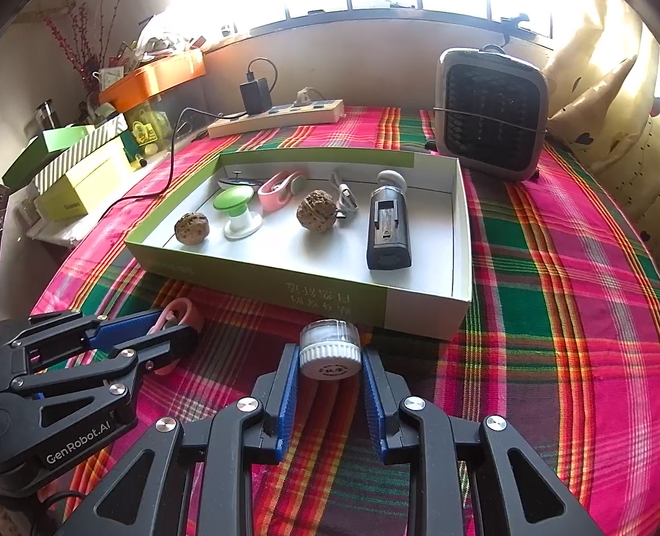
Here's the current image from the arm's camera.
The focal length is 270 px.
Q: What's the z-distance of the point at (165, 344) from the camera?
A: 11.8 cm
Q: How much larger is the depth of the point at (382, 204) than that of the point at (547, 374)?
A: 7.3 cm
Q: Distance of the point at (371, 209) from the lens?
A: 18.3 cm
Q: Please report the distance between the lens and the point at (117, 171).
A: 40.0 cm
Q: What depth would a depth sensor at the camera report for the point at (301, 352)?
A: 11.0 cm
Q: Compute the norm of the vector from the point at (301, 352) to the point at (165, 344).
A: 7.3 cm
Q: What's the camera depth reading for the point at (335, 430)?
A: 10.7 cm
